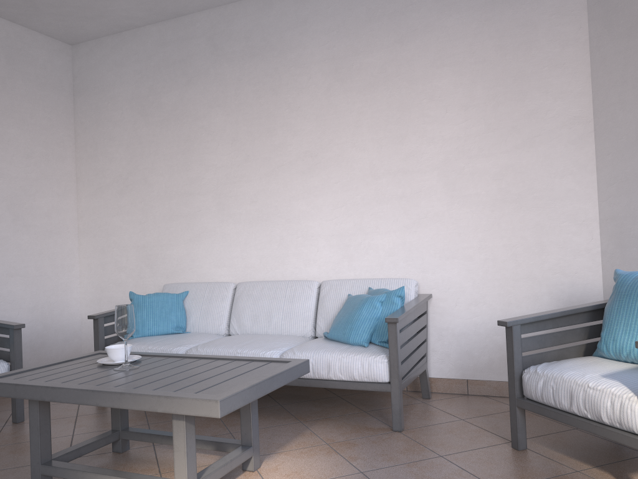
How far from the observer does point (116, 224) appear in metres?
4.73

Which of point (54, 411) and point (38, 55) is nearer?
point (54, 411)

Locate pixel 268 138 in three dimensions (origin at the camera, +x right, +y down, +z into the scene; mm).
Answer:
(-379, -757, 4129)

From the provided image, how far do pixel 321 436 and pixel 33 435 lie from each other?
1339mm

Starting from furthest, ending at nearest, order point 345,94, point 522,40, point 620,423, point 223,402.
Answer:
point 345,94
point 522,40
point 620,423
point 223,402

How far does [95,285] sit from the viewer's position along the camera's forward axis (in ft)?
15.8

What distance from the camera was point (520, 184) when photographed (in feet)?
11.2

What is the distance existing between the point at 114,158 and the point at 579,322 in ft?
12.5

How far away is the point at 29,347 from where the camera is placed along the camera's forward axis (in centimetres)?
442

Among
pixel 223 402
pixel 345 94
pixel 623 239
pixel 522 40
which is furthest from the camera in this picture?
pixel 345 94

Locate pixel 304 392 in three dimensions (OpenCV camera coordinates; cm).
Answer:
(-10, 104, 377)

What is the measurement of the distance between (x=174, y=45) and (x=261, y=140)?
117 centimetres

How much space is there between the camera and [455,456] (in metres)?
2.51

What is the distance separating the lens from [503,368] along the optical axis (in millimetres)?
3443

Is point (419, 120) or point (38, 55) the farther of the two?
point (38, 55)

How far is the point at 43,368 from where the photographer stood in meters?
2.57

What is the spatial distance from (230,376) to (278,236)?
6.38 ft

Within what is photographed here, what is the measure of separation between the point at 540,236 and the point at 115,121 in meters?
3.53

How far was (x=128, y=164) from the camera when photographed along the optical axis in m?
4.68

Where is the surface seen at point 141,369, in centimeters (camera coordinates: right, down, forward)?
(-79, 58, 245)

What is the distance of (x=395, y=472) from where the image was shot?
7.74 ft

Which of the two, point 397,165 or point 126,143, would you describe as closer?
point 397,165

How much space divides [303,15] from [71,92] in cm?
231
